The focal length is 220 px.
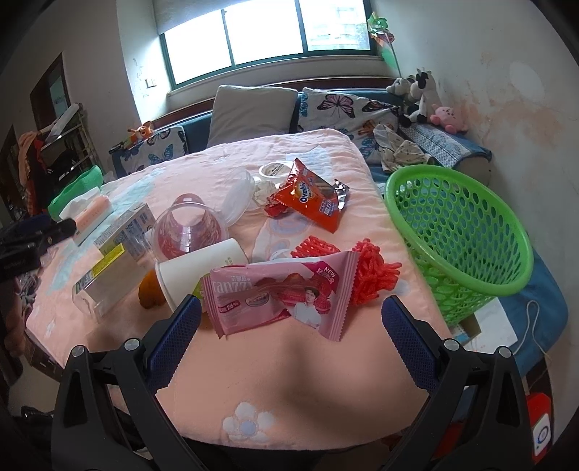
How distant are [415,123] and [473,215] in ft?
3.23

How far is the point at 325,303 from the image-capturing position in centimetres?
16.1

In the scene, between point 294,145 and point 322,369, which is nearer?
point 322,369

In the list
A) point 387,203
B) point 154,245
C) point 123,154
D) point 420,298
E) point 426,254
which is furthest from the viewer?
point 123,154

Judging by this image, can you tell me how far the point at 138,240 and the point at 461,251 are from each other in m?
0.60

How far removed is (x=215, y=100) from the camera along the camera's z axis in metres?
1.13

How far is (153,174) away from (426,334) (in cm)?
75.0

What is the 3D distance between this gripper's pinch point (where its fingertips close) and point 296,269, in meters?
0.03

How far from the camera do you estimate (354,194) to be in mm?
319

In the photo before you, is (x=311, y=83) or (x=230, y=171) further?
(x=311, y=83)

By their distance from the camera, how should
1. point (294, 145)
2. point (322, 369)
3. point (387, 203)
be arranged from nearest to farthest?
point (322, 369)
point (387, 203)
point (294, 145)

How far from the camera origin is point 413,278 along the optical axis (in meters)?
0.20

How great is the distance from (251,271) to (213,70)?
2.29 metres

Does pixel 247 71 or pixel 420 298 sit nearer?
pixel 420 298

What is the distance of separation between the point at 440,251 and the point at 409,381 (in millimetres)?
381

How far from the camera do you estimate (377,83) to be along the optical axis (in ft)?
4.25

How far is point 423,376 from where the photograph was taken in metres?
0.06

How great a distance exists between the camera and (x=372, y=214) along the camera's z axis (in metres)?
0.28

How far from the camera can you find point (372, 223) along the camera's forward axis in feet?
0.88

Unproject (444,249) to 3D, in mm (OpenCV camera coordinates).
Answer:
(336, 35, 408)

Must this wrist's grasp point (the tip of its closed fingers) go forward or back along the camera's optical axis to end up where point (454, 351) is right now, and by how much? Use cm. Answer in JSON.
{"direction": "back", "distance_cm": 7.3}

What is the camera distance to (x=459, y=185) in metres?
0.33

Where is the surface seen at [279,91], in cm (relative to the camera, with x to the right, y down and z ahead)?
(-6.8, -81.0, 108.7)

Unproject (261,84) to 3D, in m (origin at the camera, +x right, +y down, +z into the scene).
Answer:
(-0.258, -1.301, 1.619)

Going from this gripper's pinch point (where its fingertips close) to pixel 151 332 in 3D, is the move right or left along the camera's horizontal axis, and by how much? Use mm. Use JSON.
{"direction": "left", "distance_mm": 58}

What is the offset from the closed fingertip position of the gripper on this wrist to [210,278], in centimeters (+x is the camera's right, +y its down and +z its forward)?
(-6.5, -0.2, 3.5)

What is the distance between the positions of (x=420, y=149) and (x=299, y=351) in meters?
1.14
